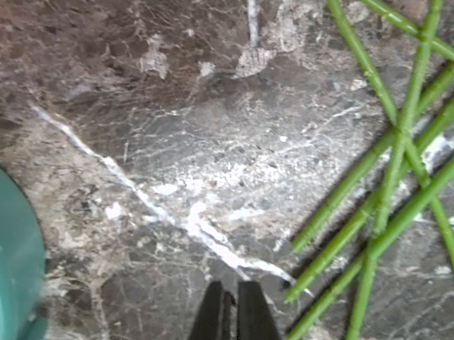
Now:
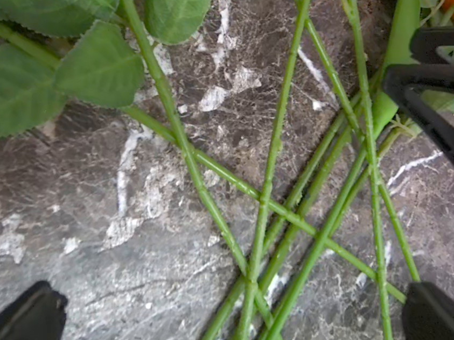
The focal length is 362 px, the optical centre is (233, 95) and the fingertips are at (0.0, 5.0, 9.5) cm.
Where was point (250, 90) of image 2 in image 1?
out of view
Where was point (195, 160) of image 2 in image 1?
out of view
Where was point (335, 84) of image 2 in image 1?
out of view
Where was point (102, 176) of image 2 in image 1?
[231, 3]
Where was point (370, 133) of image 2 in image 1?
out of view
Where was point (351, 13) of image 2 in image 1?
out of view
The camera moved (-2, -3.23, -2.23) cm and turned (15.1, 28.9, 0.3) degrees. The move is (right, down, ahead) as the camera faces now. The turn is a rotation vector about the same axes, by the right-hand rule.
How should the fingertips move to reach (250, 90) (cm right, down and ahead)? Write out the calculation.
Same point in image 1: out of view, so can't triangulate
Depth ≈ 21.5 cm
Right of the camera = (x - centre x) * depth / focal length = (250 - 233) * 21.5 / 362 = 1.0 cm
Down from the camera = (y - centre y) * depth / focal length = (90 - 95) * 21.5 / 362 = -0.3 cm
From the fingertips = (right, down, depth) - fingertips = (1.0, -0.3, 21.5) - (0.0, 5.0, 9.5) = (1.0, -5.3, 12.0) cm
Would the fingertips close on that exact spot? no
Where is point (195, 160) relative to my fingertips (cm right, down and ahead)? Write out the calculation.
Same point in image 1: out of view, so can't triangulate
Depth ≈ 17.7 cm
Right of the camera ≈ -1.8 cm
Down from the camera ≈ 3.0 cm
From the fingertips = (right, down, depth) - fingertips = (-1.8, 3.0, 17.7) - (0.0, 5.0, 9.5) = (-1.8, -2.0, 8.2) cm
Would the fingertips close on that exact spot? no
